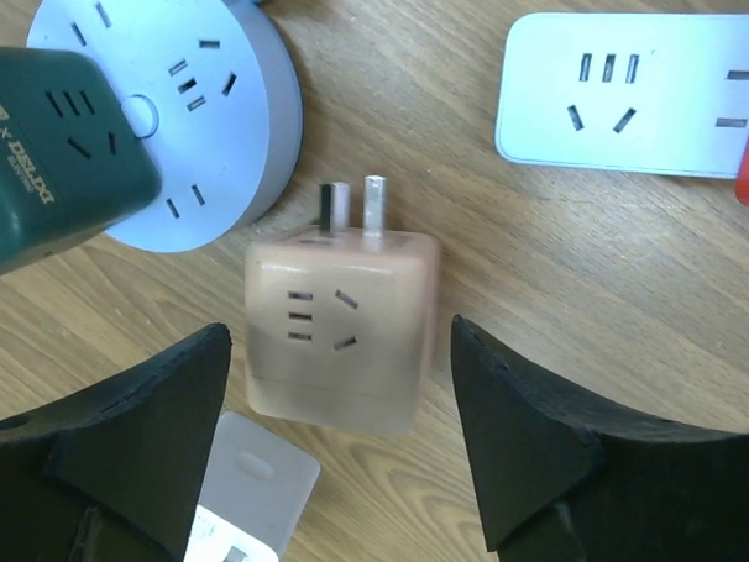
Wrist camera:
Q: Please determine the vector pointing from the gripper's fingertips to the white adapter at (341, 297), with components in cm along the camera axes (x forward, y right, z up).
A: [-0.7, 0.1, 1.1]
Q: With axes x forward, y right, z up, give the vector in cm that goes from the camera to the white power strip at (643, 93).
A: [13.9, 8.2, 5.1]
